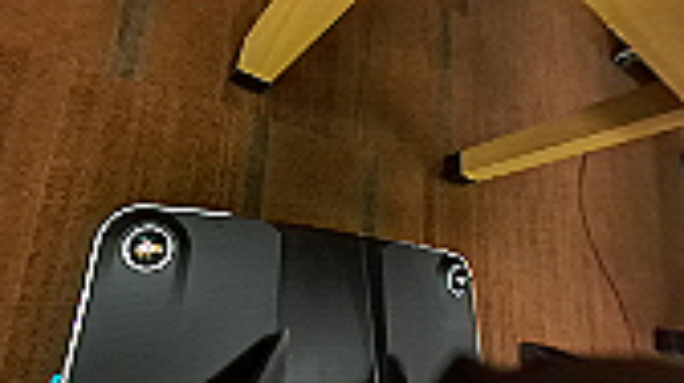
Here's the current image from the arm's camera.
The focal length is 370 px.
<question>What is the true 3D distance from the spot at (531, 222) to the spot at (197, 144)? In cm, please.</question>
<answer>121.0 centimeters</answer>
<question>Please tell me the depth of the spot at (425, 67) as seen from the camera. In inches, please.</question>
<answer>48.0 inches</answer>
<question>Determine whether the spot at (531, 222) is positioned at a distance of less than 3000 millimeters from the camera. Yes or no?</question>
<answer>yes</answer>
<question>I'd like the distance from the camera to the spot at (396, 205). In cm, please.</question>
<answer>105.7 centimeters</answer>
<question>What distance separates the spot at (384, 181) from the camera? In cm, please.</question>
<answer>105.0 centimeters</answer>
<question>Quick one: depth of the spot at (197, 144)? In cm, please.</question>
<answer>78.5 centimeters</answer>
